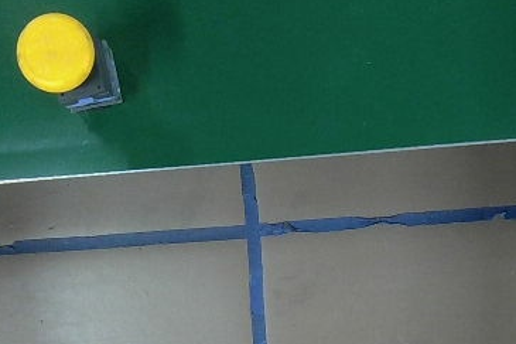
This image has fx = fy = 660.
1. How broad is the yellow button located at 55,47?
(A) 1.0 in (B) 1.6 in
B
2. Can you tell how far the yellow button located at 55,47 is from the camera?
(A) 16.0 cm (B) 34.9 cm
B
